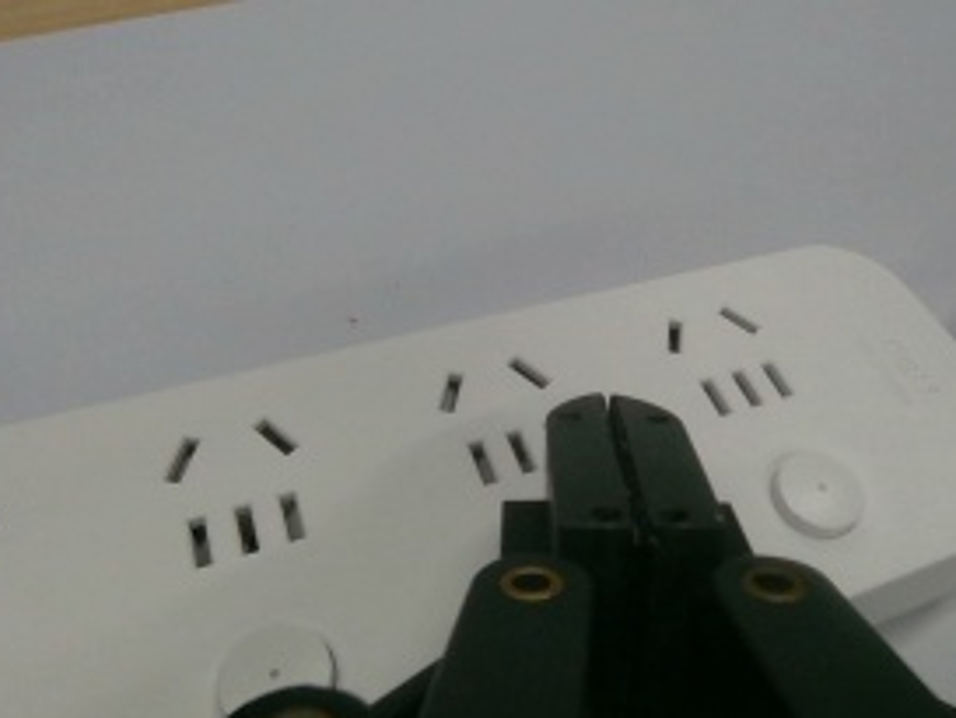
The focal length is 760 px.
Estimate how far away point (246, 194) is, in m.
0.192
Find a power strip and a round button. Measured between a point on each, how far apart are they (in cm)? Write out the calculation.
Power strip: at (82, 572), depth ≈ 10.2 cm
Round button: at (814, 485), depth ≈ 12.0 cm
Gap in the image plane ≈ 10.6 cm
Depth gap = 12.0 - 10.2 = 1.8 cm
Total distance = √(gap in the image plane² + depth gap²) = √(10.6² + 1.8²) = 10.8 cm
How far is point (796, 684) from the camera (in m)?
0.059
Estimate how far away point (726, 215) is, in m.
0.206
